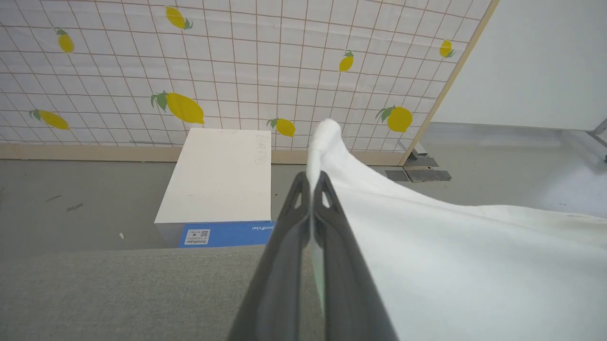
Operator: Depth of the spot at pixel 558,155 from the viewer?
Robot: Approx. 103.3 centimetres
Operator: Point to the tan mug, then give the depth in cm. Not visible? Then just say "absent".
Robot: absent
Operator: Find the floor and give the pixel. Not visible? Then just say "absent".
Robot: 70,203
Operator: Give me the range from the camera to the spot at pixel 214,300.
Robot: Approx. 18.3 centimetres
